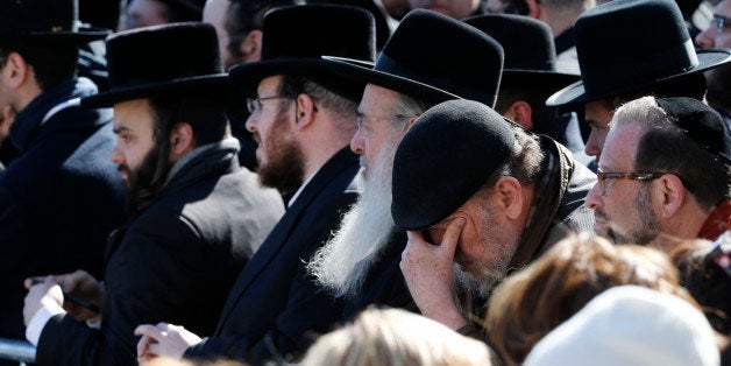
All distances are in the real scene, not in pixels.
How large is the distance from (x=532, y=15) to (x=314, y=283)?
5.97 metres

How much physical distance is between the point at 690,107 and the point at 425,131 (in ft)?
3.27

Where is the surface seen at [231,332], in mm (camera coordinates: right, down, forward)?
(-521, 580, 10023)

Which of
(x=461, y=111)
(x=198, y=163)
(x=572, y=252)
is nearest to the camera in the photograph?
(x=572, y=252)

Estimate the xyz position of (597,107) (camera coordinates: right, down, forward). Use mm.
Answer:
(953, -308, 10617)

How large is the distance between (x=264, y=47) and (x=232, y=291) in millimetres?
1818

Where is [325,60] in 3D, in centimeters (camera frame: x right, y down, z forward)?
(-16, -50, 1062)

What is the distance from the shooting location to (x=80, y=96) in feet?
47.0

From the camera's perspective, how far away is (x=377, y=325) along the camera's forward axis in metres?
4.84

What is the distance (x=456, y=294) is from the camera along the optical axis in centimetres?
811

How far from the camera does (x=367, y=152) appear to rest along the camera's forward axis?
393 inches

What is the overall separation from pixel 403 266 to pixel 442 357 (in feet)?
11.2

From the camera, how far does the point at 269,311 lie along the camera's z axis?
32.2 feet

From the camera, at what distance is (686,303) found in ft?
15.5

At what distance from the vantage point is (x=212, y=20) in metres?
16.4

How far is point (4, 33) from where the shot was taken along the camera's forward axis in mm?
14602

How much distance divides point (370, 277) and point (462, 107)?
120 cm

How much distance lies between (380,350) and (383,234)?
4517mm

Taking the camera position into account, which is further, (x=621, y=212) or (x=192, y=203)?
(x=192, y=203)

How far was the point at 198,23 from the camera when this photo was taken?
498 inches

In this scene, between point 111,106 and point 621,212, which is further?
point 111,106

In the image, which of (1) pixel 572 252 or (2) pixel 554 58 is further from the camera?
(2) pixel 554 58

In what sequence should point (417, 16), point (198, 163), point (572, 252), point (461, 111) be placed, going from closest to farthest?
point (572, 252)
point (461, 111)
point (417, 16)
point (198, 163)
